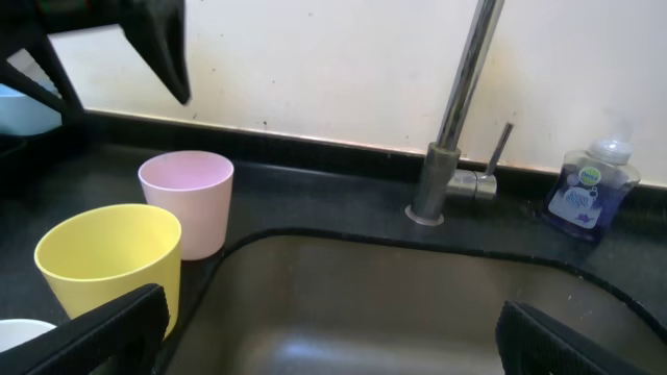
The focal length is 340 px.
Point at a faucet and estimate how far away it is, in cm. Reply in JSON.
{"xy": [445, 180], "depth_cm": 35.3}
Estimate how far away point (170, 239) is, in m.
0.23
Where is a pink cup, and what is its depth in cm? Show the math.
Position in the image: (183, 176)
Opposite edges: (186, 151), (186, 259)
Size in the image = 259 - 151 = 108 px
True size ≈ 9.4 cm
Depth = focal length * true size / size in the image = 340 * 9.4 / 108 = 29.6 cm
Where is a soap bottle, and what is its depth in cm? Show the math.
Position in the image: (598, 177)
Opposite edges: (562, 229), (623, 136)
Size in the image = sqrt((623 - 562)^2 + (229 - 136)^2) = 111 px
True size ≈ 11.5 cm
Depth = focal length * true size / size in the image = 340 * 11.5 / 111 = 35.2 cm
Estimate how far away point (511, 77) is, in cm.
40.0
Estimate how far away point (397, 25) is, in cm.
38.3
